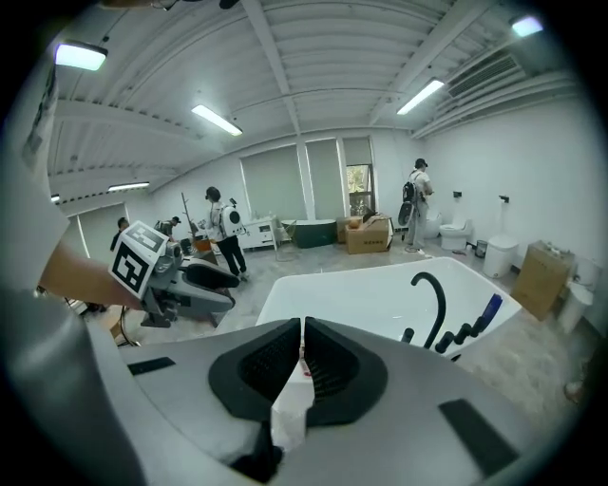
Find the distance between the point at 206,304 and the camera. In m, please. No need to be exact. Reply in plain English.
Depth: 0.2 metres.
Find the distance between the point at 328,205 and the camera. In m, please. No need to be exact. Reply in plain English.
Depth: 3.7 metres.
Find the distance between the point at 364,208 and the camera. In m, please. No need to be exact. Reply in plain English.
Depth: 3.9 metres.
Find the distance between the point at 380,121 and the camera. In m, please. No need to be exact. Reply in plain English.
Depth: 2.6 metres.
